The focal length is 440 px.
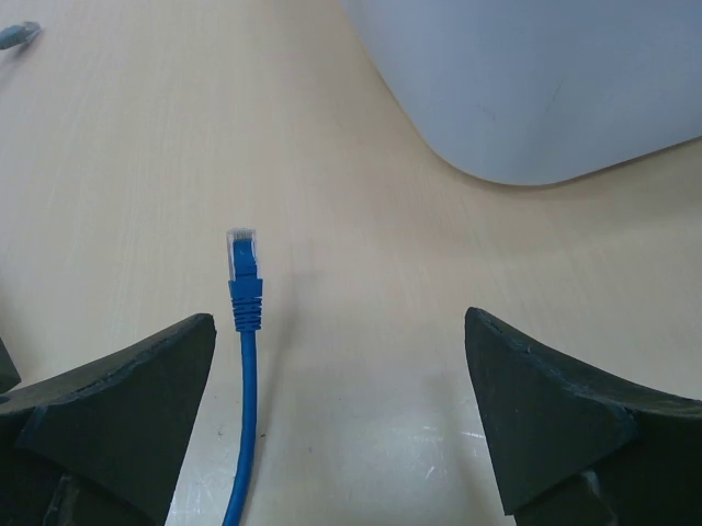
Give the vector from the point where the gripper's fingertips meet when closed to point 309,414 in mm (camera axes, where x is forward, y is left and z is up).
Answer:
(36, 13, -45)

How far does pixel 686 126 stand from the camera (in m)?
0.218

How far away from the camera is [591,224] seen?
0.221 meters

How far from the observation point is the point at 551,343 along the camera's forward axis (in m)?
0.192

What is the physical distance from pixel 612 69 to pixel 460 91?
0.177ft

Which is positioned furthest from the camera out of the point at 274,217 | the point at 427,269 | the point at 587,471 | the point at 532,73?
the point at 274,217

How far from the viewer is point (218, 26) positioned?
34.5 cm

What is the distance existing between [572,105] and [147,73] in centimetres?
29.6

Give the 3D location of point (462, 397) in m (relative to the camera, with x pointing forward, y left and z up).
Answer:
(0.183, -0.046, -0.056)

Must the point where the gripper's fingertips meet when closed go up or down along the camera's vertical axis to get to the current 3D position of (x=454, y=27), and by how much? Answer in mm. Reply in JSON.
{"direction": "up", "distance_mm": 100}

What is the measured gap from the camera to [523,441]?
99 millimetres

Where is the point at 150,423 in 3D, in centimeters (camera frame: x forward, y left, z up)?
(10.2, 4.8, -3.8)

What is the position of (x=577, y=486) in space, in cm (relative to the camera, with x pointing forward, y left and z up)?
(7.5, -4.0, -3.9)

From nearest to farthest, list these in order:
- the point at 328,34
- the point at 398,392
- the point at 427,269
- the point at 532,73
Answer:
the point at 532,73 → the point at 398,392 → the point at 427,269 → the point at 328,34

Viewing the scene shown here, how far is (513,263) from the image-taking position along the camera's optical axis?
0.702 ft

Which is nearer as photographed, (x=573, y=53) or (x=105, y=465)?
(x=105, y=465)

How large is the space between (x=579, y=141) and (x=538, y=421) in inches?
5.88

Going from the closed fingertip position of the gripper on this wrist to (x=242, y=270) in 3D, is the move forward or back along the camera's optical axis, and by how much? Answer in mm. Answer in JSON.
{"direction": "forward", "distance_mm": 39}

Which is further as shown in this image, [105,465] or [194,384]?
[194,384]

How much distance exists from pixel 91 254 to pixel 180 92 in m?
0.137

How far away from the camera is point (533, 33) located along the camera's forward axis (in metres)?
0.138

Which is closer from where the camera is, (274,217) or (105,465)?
(105,465)

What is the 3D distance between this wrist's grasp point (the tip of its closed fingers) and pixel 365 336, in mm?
55

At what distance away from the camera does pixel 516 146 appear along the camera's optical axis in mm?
193

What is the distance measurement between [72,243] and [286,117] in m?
0.148

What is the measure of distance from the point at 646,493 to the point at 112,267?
24.6cm

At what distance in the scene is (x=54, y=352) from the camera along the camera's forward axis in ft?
0.692
